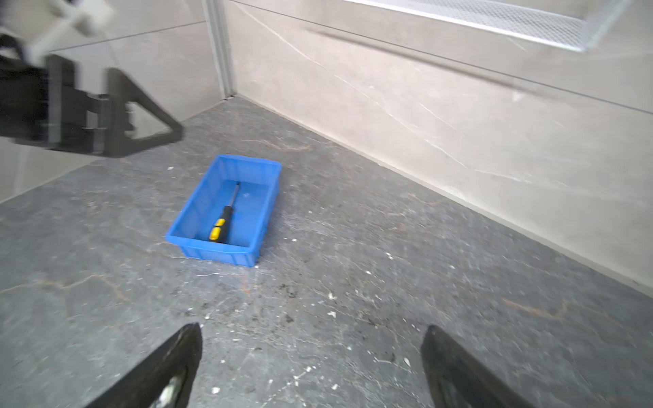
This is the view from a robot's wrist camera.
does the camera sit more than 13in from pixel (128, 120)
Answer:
No
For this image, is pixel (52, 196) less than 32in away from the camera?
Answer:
Yes
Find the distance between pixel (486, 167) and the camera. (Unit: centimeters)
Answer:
45.7
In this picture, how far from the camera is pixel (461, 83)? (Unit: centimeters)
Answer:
41.5
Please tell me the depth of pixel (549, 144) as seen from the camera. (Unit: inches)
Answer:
15.2
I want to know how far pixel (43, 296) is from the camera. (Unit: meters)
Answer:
0.330
